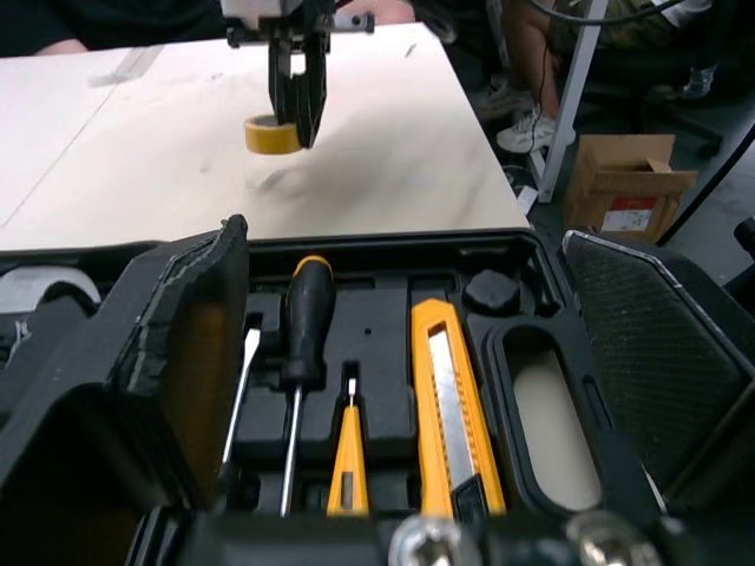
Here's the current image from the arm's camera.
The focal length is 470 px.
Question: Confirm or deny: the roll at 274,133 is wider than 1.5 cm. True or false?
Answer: True.

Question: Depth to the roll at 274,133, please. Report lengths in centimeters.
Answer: 31.3 cm.

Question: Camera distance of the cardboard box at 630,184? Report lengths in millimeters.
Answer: 1184 mm.

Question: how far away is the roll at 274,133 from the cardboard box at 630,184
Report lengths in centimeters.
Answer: 113.9 cm.

